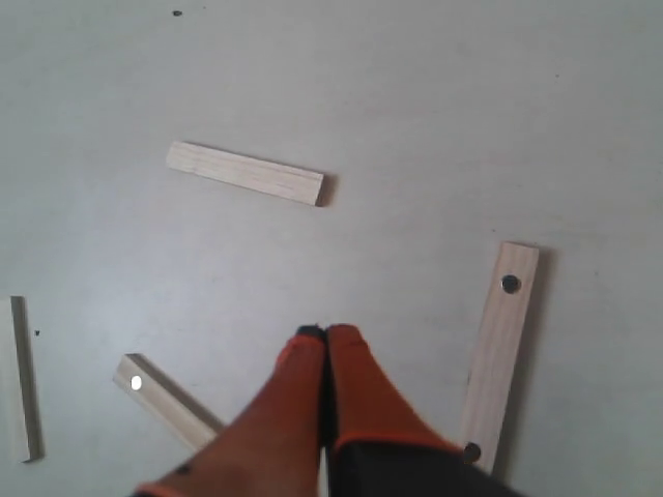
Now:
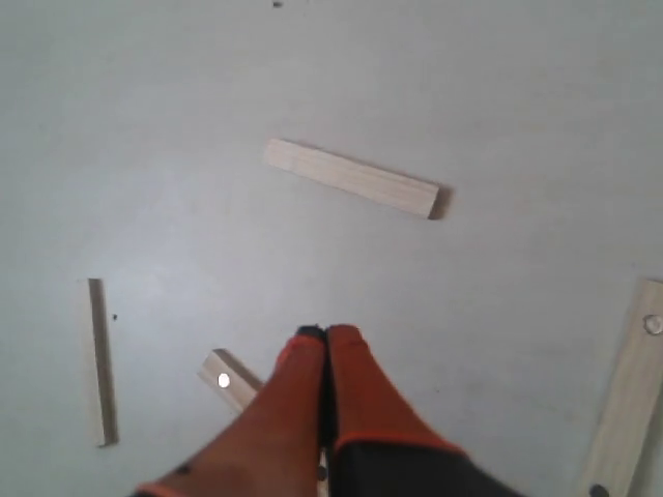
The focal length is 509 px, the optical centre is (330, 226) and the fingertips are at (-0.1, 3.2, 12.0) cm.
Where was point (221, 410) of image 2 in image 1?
[136, 413]
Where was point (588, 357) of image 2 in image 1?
[457, 321]
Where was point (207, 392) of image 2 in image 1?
[123, 397]
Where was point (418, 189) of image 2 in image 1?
[305, 179]
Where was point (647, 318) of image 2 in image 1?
[505, 278]
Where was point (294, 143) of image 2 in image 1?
[195, 144]
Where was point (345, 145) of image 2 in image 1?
[241, 143]
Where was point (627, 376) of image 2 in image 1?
[490, 335]
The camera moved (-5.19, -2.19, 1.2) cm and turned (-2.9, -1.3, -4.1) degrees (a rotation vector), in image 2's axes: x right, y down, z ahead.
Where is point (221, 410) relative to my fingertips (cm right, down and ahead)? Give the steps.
Same point in image 1: (136, 413)
Lens distortion: small
With the camera's turn undone = (136, 413) rotated by (2.9, 1.3, 4.1) degrees = (141, 369)
Shift in x = 141 - 221 = -80 px
Pixels from centre = 141 - 330 = -189 px
Depth = (focal length * move right - pixels from centre * move ahead) / shift = (509 * (-5.19) - (-189) * 1.2) / (-80) = (-2641.71 - (-226.8)) / (-80) = -2414.91 / (-80) = 30.2 cm
Right of the camera = (x - centre x) * depth / focal length = (221 - 330) * 30.2 / 509 = -6.5 cm
Down from the camera = (y - centre y) * depth / focal length = (410 - 226) * 30.2 / 509 = 10.9 cm
Offset = (right, down, depth) - fingertips = (-6.5, 10.9, 30.2) - (-0.1, 3.2, 12.0) = (-6.4, 7.7, 18.2) cm
Would the fingertips close on that exact spot? no
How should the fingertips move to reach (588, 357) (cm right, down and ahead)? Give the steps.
Same point in image 1: (457, 321)
Lens distortion: small
With the camera's turn undone = (457, 321) rotated by (2.9, 1.3, 4.1) degrees = (462, 304)
Shift in x = 462 - 588 = -126 px
Pixels from centre = 462 - 330 = 132 px
Depth = (focal length * move right - pixels from centre * move ahead) / shift = (509 * (-5.19) - 132 * 1.2) / (-126) = (-2641.71 - 158.4) / (-126) = -2800.11 / (-126) = 22.2 cm
Right of the camera ≈ 11.1 cm
Down from the camera ≈ 5.6 cm
Offset = (right, down, depth) - fingertips = (11.1, 5.6, 22.2) - (-0.1, 3.2, 12.0) = (11.2, 2.4, 10.2) cm
Would the fingertips close on that exact spot? no
